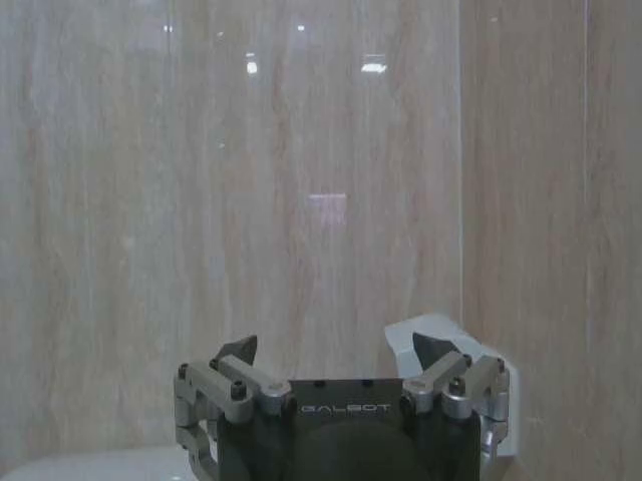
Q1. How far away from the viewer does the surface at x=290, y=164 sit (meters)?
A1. 0.524m.

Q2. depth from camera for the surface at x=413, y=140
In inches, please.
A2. 20.7in.

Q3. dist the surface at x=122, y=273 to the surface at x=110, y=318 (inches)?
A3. 2.3in.

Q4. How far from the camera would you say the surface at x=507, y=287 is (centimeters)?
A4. 45.1cm.

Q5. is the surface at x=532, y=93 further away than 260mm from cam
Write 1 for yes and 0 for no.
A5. 1

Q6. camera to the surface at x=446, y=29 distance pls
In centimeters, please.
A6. 53.3cm.

